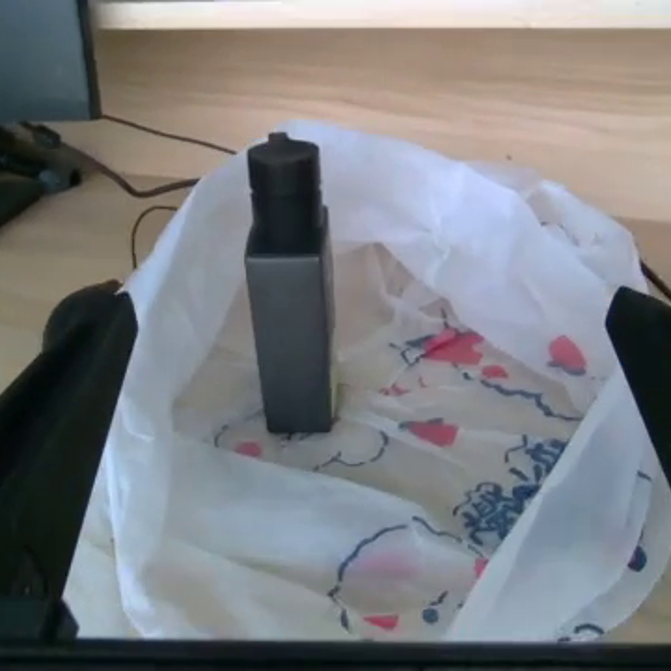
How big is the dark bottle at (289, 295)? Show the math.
Physical span ~ 14.7 cm
Opposite edges: (278, 132), (300, 432)
Span in the image = sqrt((300 - 278)**2 + (432 - 132)**2) = 301 px
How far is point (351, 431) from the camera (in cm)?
31.6
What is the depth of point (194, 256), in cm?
31.8
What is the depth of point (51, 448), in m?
0.083
